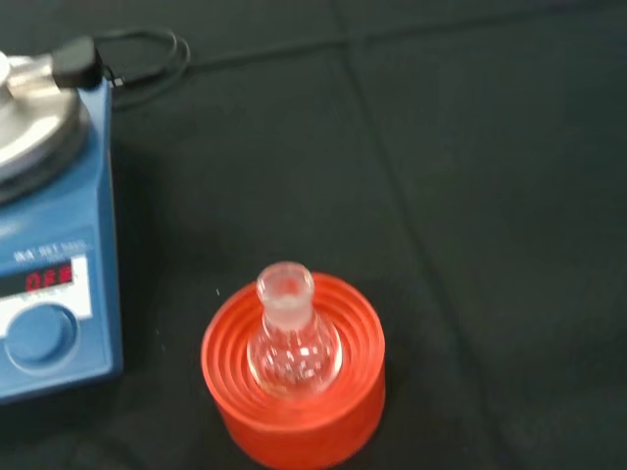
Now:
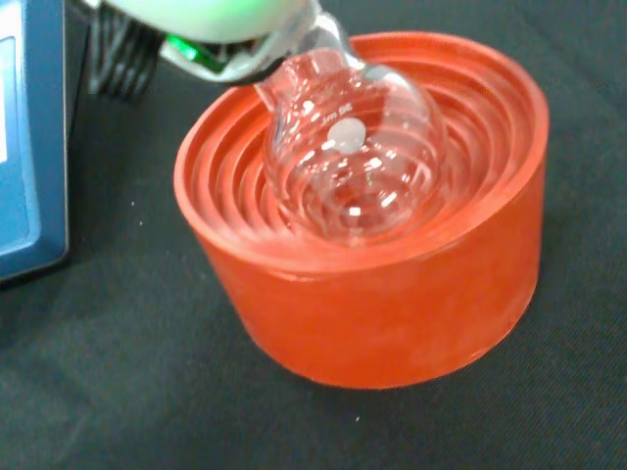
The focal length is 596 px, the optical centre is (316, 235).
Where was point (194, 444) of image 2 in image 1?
out of view
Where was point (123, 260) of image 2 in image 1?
[155, 374]
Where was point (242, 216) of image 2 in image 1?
[234, 381]
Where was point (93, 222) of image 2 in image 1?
[133, 343]
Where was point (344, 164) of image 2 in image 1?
[288, 361]
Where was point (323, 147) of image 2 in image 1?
[278, 352]
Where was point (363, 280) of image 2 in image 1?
[292, 435]
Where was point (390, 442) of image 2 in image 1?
out of view
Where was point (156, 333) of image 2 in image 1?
[178, 426]
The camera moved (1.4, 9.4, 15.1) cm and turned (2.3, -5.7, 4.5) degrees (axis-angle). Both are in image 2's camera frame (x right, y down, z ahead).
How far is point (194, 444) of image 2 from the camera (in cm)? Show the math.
In image 1: out of view, so can't triangulate
Depth ≈ 15.5 cm
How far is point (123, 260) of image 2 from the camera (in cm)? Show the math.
In image 1: (155, 374)
Lens distortion: small
Without the rotation = (155, 374) rotated by (-2.3, 5.7, -4.5) degrees = (228, 406)
Disparity in y = 406 - 260 = 146 px
Pixels from centre = 406 - 235 = 171 px
Depth = (focal length * move down - pixels from centre * move ahead) / disparity = (596 * 9.4 - 171 * 15.1) / 146 = (5602.4 - 2582.1) / 146 = 3020.3 / 146 = 20.7 cm
